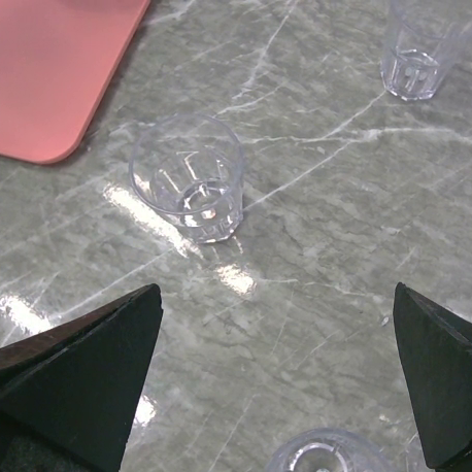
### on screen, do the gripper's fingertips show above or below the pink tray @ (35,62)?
below

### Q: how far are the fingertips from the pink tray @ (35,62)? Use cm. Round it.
45

